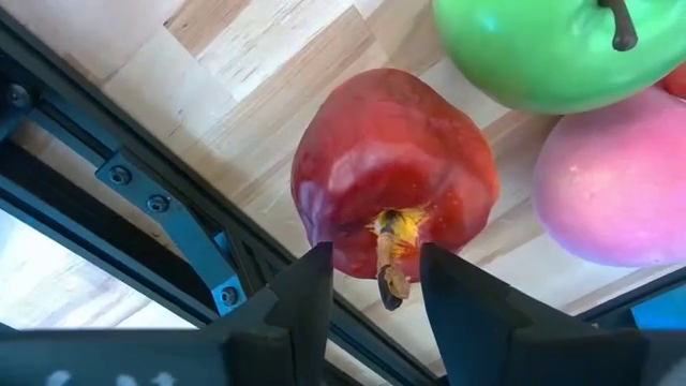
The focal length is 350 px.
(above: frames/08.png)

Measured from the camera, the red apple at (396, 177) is 10.0 centimetres away.
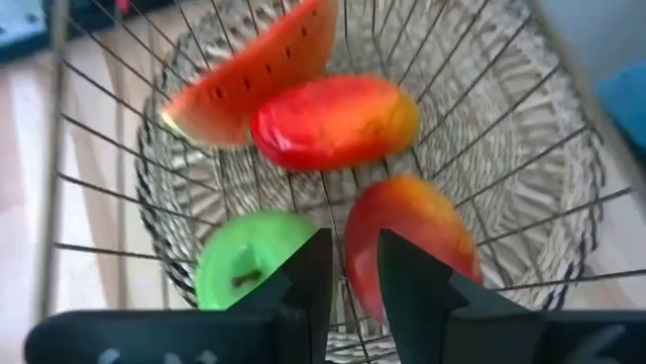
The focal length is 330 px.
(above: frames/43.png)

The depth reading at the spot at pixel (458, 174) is 25.0 centimetres.
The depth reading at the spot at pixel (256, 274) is 17.1 centimetres.
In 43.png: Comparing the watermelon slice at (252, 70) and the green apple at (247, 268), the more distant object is the watermelon slice.
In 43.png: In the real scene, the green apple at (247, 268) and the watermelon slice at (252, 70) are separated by 12.2 centimetres, point to point.
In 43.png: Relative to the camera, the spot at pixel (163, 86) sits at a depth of 28.8 centimetres.
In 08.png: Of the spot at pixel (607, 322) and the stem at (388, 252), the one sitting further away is the spot at pixel (607, 322).
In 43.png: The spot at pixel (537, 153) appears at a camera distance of 25.3 centimetres.
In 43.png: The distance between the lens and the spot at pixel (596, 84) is 27.3 centimetres.
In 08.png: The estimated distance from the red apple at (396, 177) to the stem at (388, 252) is 2.2 centimetres.
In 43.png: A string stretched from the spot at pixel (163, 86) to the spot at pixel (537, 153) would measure 31.8 centimetres.
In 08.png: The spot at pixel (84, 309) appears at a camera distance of 23.9 centimetres.
